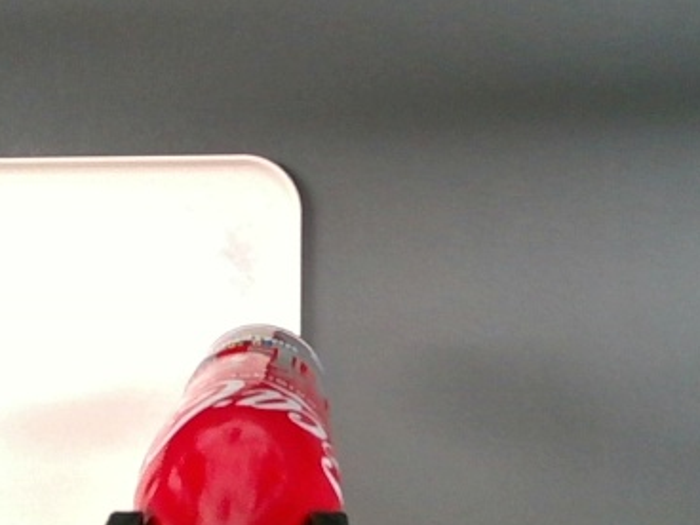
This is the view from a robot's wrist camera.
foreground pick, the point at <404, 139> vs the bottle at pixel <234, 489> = the bottle at pixel <234, 489>
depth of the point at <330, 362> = 44 centimeters
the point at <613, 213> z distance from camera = 45 centimeters
